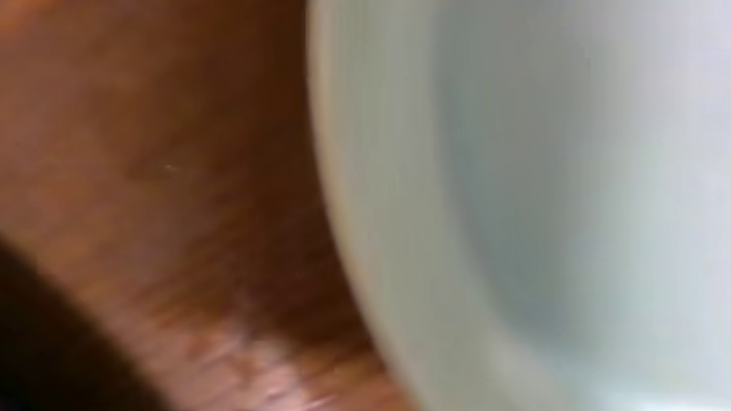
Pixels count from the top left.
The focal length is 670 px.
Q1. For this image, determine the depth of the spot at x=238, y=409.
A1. The depth of the spot at x=238, y=409 is 12.5 cm.

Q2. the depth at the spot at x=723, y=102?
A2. The z-distance from the camera to the spot at x=723, y=102 is 10.7 cm.

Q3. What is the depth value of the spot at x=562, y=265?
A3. The depth at the spot at x=562, y=265 is 11.1 cm.

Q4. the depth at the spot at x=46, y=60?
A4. The spot at x=46, y=60 sits 12.2 cm from the camera.

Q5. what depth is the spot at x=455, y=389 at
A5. In camera coordinates, the spot at x=455, y=389 has a depth of 10.7 cm.

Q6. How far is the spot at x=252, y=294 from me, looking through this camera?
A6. The estimated depth of the spot at x=252, y=294 from the camera is 12.2 cm.

